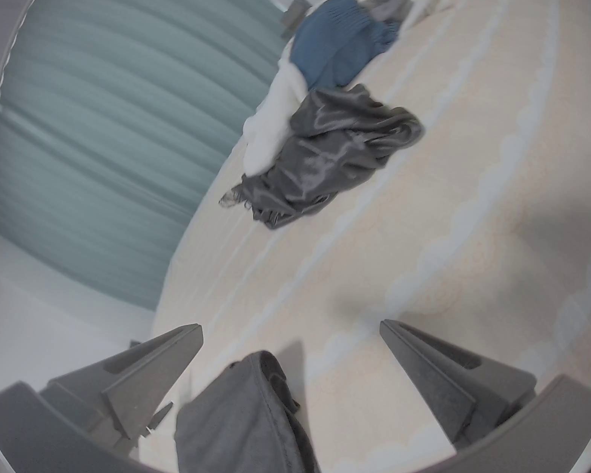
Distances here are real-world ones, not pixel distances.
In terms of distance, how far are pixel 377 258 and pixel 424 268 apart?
0.111 ft

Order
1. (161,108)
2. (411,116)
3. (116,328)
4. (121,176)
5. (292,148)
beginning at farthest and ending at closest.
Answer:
1. (116,328)
2. (121,176)
3. (161,108)
4. (292,148)
5. (411,116)

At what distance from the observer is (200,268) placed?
1.637ft

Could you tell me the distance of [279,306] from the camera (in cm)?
19.0

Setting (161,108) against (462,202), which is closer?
(462,202)

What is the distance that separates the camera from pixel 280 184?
0.219 m

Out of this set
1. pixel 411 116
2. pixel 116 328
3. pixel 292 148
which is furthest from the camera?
pixel 116 328

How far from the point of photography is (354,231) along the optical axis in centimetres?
15.5

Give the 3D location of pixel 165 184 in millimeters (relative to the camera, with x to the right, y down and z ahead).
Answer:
(-1045, -412, 1343)

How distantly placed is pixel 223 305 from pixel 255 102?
1403 mm

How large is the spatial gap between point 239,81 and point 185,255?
119.0 centimetres

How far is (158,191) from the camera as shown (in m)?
1.358

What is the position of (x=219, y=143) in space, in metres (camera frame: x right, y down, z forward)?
(-0.565, -0.689, 1.303)

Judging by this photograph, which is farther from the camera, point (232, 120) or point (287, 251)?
point (232, 120)

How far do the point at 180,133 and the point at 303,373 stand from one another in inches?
62.05

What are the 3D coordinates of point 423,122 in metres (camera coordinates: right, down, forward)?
(0.110, -0.095, 0.134)

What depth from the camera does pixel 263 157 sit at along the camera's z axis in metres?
0.243

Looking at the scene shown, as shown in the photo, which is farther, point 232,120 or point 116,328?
point 116,328

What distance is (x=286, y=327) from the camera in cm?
17.0

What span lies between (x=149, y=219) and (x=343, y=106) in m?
1.874

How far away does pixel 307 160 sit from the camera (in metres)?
0.182

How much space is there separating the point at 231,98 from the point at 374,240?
147.6cm

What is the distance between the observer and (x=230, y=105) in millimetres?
1162
